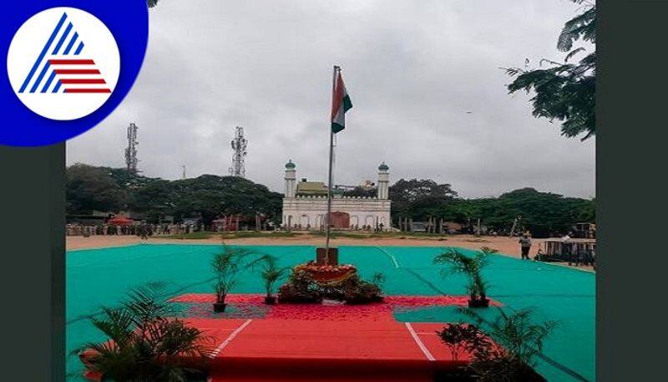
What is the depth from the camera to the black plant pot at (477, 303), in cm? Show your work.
Opposite edges: (468, 303), (489, 303)
Real size parallel to the image plane ≈ 38.5 cm
Size in pixels = 489 − 468 = 21 px
Focal length ≈ 520 px
Depth = focal length × real size ÷ size in pixels = 520 × 38.5 ÷ 21 = 953.3 cm
